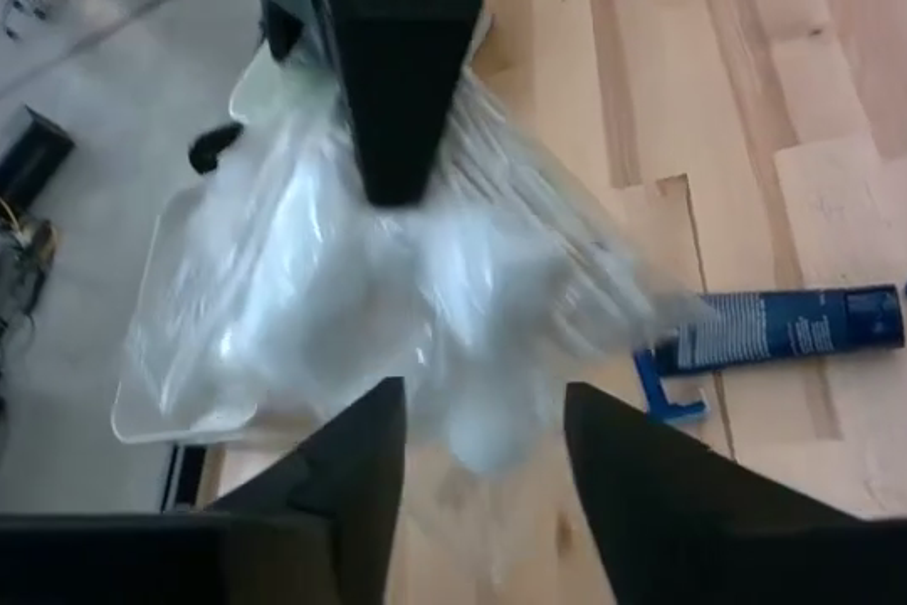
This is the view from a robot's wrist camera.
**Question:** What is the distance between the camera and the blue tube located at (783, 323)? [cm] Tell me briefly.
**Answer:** 24.5 cm.

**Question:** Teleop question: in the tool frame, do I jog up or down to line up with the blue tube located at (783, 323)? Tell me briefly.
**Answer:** Go down.

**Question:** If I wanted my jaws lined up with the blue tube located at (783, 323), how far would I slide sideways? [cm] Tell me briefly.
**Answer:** Just about 14.7 cm right.

